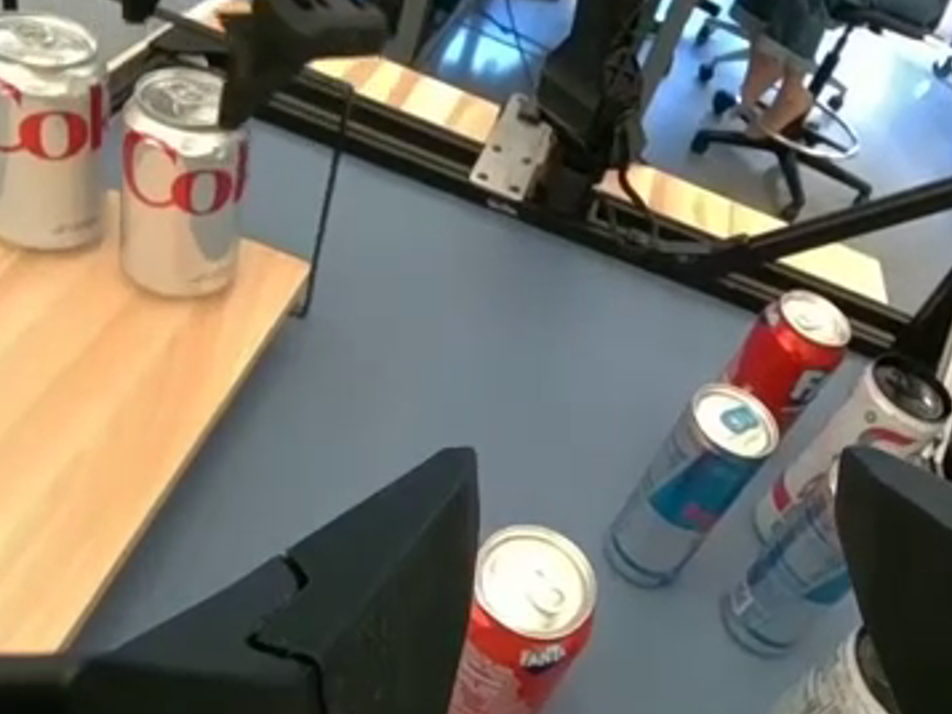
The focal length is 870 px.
<question>Someone meant to say 'the right one' of the silver can at column 182, row 153 and the blue-tabbed can at column 721, row 443, as the camera sees them, but said 'the left one' by mistake. Which did they intend, the blue-tabbed can at column 721, row 443 or the silver can at column 182, row 153?</question>
<answer>the blue-tabbed can</answer>
<question>To bring the blue-tabbed can at column 721, row 443 toward the silver can at column 182, row 153, should the gripper drag it leftward in the image?</question>
<answer>yes</answer>
<question>If a scanner read this picture from top to bottom, which of the blue-tabbed can at column 721, row 443 or the silver can at column 182, row 153 would get scanned last?</question>
<answer>the blue-tabbed can</answer>
<question>If a gradient fades the image to black at its bottom edge, which of the silver can at column 182, row 153 or the blue-tabbed can at column 721, row 443 would be dimmed more?</question>
<answer>the blue-tabbed can</answer>
